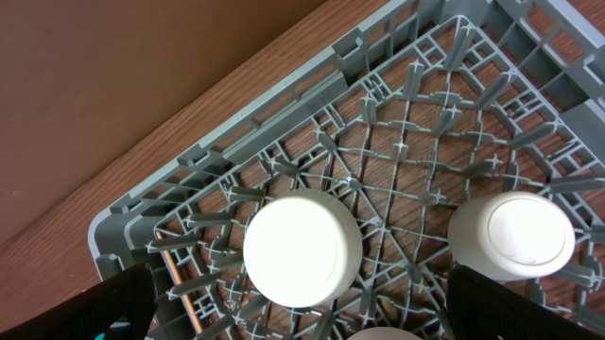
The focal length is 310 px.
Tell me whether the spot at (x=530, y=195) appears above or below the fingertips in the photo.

Above.

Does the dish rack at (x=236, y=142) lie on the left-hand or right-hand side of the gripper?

Left.

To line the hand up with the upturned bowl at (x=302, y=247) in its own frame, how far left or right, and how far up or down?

Right by 0.2cm; down by 10.5cm.

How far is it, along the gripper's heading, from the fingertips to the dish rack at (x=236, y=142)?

25.1cm.

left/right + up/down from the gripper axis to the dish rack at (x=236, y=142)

Left by 7.2cm; down by 4.4cm.

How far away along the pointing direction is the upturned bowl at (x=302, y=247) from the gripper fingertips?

14.6cm.

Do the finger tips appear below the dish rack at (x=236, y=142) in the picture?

Yes.

